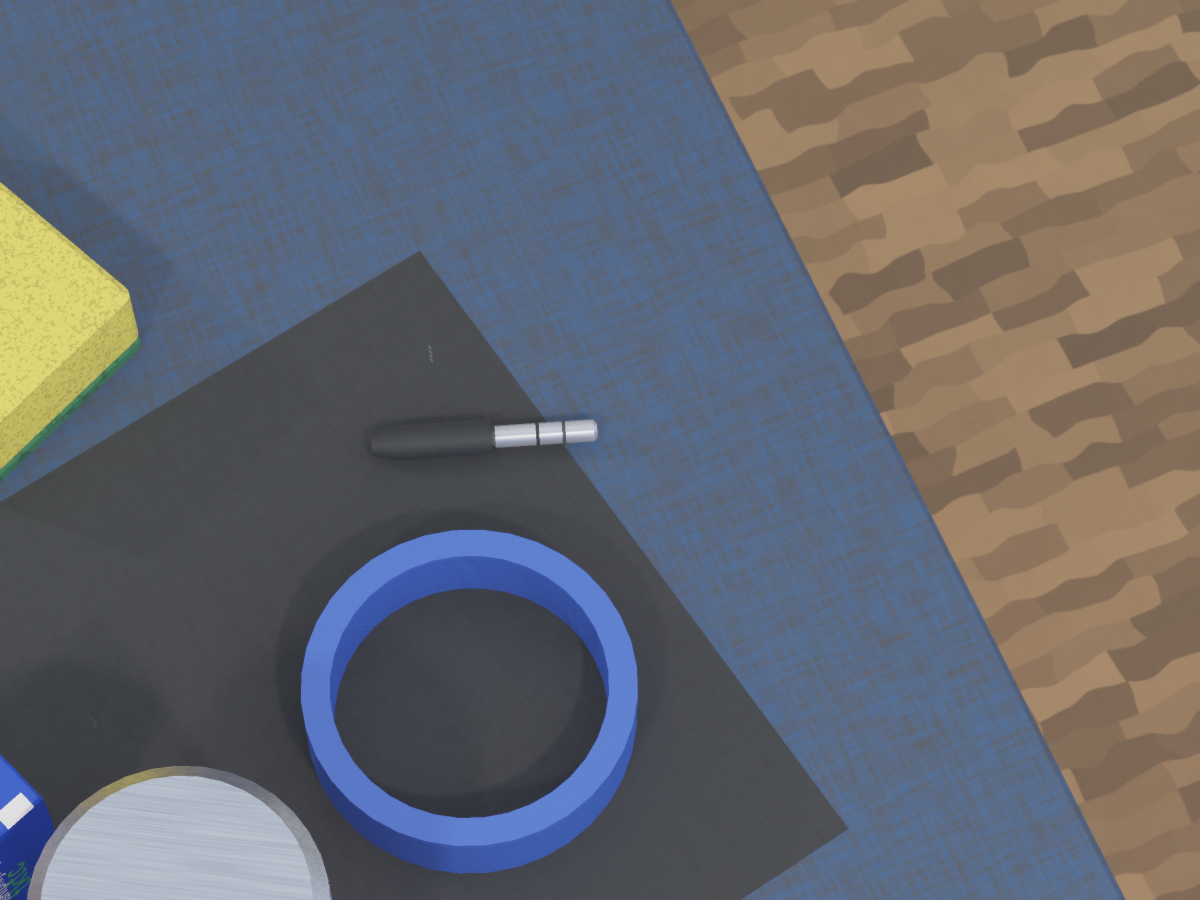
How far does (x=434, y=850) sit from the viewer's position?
1.04m

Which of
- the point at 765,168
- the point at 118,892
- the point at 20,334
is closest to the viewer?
the point at 118,892

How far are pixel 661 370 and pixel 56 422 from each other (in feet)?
0.57

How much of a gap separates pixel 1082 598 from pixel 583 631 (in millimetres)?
810

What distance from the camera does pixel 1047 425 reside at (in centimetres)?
188.7

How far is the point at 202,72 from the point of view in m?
1.16

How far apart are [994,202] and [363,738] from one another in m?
0.93

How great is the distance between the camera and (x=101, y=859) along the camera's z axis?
94.1 cm

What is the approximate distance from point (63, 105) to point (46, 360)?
0.349 ft

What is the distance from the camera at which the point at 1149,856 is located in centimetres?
179.8

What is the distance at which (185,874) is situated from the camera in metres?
0.94

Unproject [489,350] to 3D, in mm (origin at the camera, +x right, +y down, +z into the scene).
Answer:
(-32, -29, 1119)

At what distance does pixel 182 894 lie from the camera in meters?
0.94

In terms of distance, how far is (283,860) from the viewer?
0.94 metres

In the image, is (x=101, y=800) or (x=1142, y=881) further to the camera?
(x=1142, y=881)

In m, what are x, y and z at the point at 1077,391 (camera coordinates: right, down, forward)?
(0.234, -0.029, 1.894)

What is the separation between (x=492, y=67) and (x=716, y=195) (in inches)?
3.11

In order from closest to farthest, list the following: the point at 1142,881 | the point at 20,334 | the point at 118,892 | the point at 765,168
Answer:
the point at 118,892 < the point at 20,334 < the point at 1142,881 < the point at 765,168

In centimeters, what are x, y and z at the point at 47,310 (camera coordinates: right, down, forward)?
(-15.5, -3.9, 108.5)

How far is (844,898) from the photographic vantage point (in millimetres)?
1054

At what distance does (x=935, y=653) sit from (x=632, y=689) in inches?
3.57

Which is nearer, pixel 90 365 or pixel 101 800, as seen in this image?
pixel 101 800

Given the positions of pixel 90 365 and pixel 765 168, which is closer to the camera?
pixel 90 365
